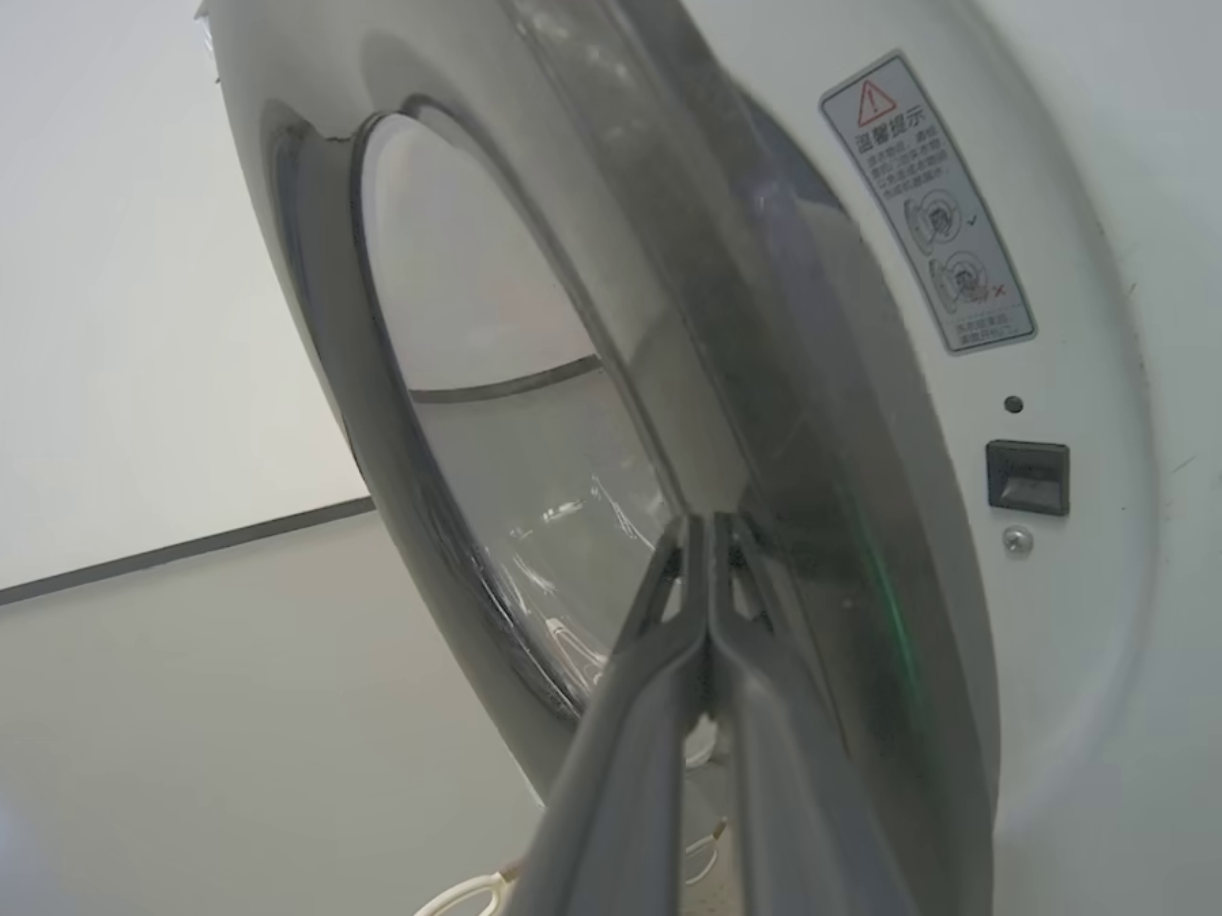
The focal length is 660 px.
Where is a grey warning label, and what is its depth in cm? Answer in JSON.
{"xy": [877, 108], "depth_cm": 16.5}
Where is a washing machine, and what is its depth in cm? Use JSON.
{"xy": [985, 257], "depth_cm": 16.2}
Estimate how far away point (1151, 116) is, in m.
0.119
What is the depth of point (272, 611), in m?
1.155
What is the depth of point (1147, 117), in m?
0.119
